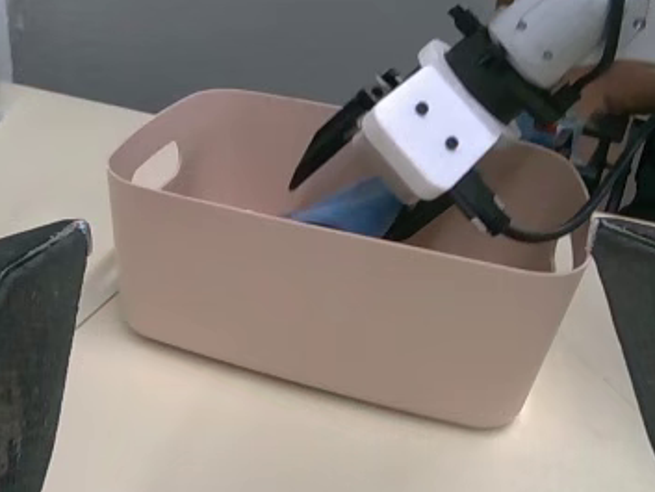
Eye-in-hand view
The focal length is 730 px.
Where along the depth axis is the surface at (314, 470), counting from the camera?
[A] 15 centimetres [B] 22 centimetres [C] 32 centimetres
[C] 32 centimetres
Say whether the surface at (158, 247) is located less than 15 centimetres from the camera that shot this.
[A] No [B] Yes
[A] No
Along the viewing direction, how far away is the surface at (435, 205)?
[A] 37 centimetres [B] 18 centimetres
[A] 37 centimetres
What is the depth value of the surface at (403, 266)?
[A] 16 centimetres [B] 9 centimetres [C] 32 centimetres [D] 61 centimetres
[C] 32 centimetres
Depth reading at the surface at (282, 390)?
[A] 10 centimetres [B] 19 centimetres [C] 37 centimetres [D] 5 centimetres
[C] 37 centimetres
Is the surface at (0, 277) nearer than 6 centimetres to the camera or not?
[A] No [B] Yes
[A] No
Straight-line distance, the surface at (158, 247) to the surface at (282, 390)?
[A] 4 centimetres [B] 9 centimetres
[B] 9 centimetres
I'd like to know the distance between the surface at (403, 266) and the surface at (147, 362).
[A] 14 centimetres [B] 22 centimetres
[A] 14 centimetres
